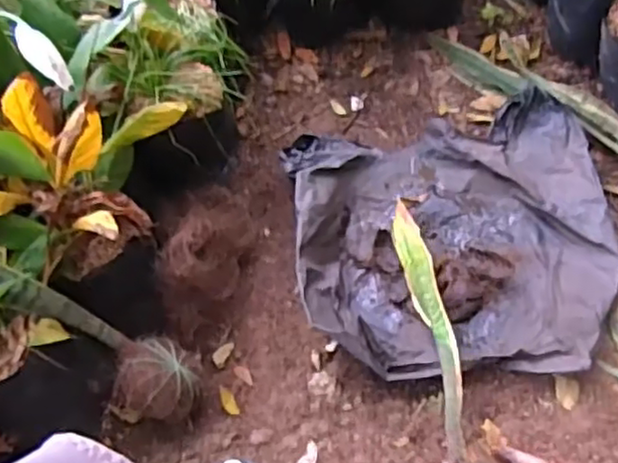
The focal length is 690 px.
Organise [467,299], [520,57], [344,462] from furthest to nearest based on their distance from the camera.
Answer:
[520,57]
[467,299]
[344,462]

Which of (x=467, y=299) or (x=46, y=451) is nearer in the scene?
(x=46, y=451)

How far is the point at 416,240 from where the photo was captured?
90.9 cm

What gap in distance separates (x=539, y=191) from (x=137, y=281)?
0.566 metres

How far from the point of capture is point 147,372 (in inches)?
33.21

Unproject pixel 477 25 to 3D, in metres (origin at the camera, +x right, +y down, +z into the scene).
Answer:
(0.286, -0.350, 1.154)

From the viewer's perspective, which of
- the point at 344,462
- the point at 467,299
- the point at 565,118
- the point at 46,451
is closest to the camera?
the point at 46,451

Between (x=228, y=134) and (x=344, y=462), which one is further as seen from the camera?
(x=228, y=134)

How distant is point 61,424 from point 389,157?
0.578 m

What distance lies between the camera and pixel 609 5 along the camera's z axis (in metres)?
0.978

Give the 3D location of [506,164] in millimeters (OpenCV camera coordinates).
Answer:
(293, -100, 1005)

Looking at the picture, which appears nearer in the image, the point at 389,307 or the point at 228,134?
the point at 389,307

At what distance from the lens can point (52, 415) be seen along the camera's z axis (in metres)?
0.866

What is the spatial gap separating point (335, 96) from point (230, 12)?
214 mm

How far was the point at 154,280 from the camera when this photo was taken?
908 mm

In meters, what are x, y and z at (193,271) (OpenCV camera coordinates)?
(-0.145, 0.050, 0.899)

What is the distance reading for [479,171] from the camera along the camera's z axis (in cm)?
102.4

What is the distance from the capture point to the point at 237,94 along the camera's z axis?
106.1 cm

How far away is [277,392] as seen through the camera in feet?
2.923

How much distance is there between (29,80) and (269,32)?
0.500 meters

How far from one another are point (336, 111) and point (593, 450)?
654 millimetres

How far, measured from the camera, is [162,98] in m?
0.981

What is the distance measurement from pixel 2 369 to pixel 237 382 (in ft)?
0.898
